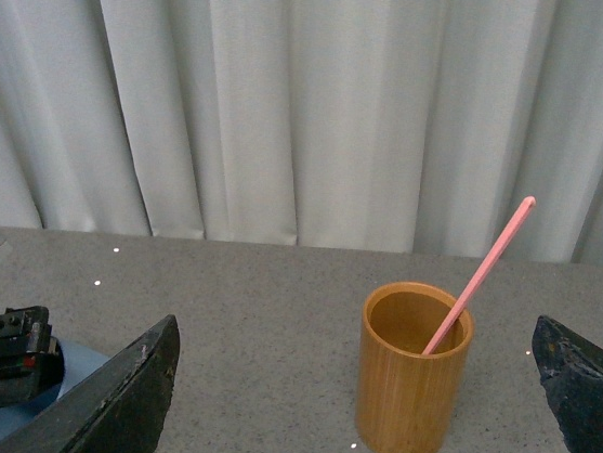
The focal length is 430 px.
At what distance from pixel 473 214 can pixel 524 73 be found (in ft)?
0.629

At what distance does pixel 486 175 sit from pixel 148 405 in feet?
1.813

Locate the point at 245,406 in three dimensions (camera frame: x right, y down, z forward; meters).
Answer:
(-0.053, 0.170, 0.406)

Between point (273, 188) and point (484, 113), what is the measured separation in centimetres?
28.5

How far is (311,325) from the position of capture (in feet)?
1.630

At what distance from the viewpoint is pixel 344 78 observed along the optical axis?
518 millimetres

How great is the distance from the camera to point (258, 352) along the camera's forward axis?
463mm

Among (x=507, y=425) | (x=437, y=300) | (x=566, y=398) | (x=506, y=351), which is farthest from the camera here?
(x=506, y=351)

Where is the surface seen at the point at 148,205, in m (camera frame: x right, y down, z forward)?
(-0.221, -0.030, 0.631)

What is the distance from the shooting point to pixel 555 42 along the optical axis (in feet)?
1.645

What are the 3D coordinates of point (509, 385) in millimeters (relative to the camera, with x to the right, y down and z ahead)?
(206, 158, 418)

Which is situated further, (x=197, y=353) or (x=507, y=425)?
(x=197, y=353)

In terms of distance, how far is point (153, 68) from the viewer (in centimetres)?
52.1

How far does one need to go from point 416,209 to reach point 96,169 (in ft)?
1.498

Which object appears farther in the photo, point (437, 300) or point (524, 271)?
point (524, 271)

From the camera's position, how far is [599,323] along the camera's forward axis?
0.491m

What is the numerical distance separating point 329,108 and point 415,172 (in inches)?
5.57

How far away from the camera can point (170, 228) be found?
2.139ft

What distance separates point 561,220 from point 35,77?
0.730 meters

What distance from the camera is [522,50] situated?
47.0 centimetres

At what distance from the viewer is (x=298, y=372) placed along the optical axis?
1.440ft

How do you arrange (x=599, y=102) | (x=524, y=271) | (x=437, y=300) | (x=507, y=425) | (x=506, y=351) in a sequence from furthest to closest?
(x=524, y=271)
(x=599, y=102)
(x=506, y=351)
(x=507, y=425)
(x=437, y=300)

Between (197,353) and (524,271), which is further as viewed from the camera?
(524,271)
